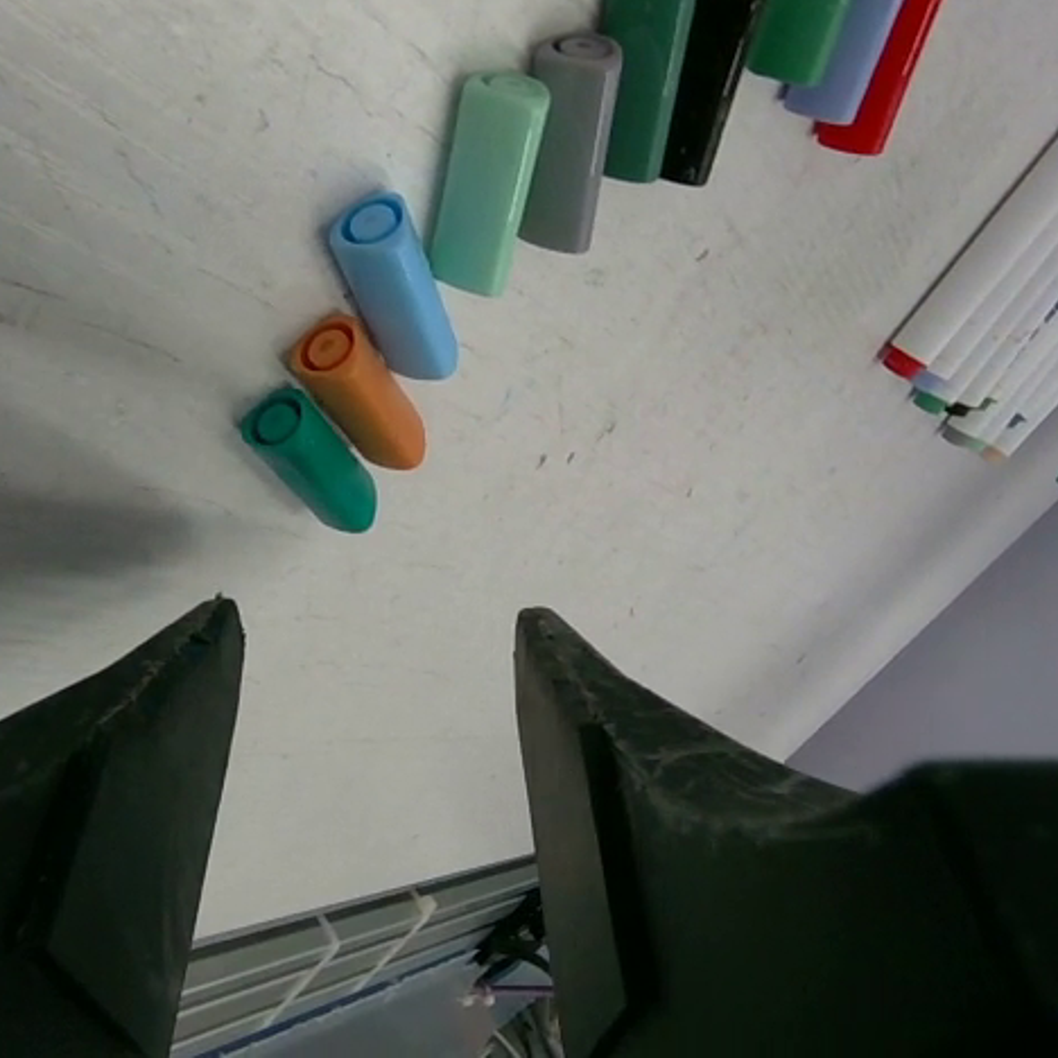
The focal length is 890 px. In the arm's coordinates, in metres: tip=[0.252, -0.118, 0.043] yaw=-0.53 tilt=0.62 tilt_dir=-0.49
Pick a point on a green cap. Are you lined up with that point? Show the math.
Green cap: pixel (283, 426)
Going straight down, the gripper lands at: (284, 514)
Gap right in the picture ≈ -0.001 m
Gap up in the picture ≈ 0.029 m
Picture right, in the arm's axes = (cos(yaw), sin(yaw)) = (cos(-0.53), sin(-0.53)) = (0.863, -0.506)
Picture up, in the arm's axes = (-sin(yaw), cos(yaw)) = (0.506, 0.863)
Move = gap right × picture right + gap up × picture up = -0.001 × (0.863, -0.506) + 0.029 × (0.506, 0.863) = (0.014, 0.026) m
Goal = tip + move = (0.252, -0.118) + (0.014, 0.026) = (0.266, -0.092) m
Length of the move = √(0.014² + 0.026²) = 0.030 m
Lined up (within 0.02 m)? 0.030 ≥ 0.02, so no
